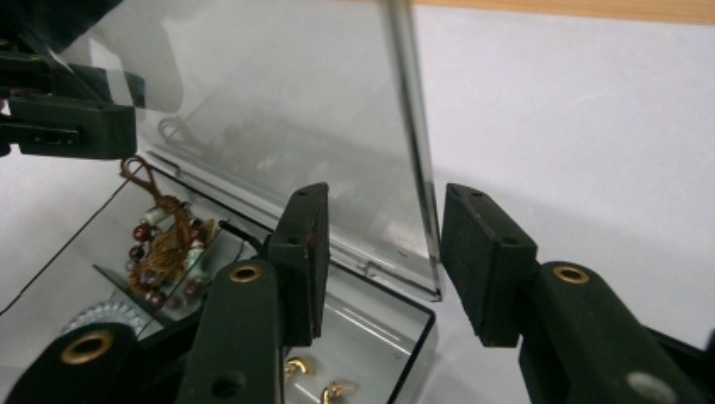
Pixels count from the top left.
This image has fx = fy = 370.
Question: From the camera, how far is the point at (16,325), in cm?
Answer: 18.1 cm, roughly.

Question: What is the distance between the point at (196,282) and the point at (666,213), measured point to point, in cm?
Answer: They're about 23.2 cm apart.

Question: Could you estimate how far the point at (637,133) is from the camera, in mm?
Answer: Estimated at 192 mm.

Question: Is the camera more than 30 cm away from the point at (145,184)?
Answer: no

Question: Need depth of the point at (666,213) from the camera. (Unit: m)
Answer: 0.168 m.

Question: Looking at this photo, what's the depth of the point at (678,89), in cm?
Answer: The camera is 20.0 cm from the point at (678,89).

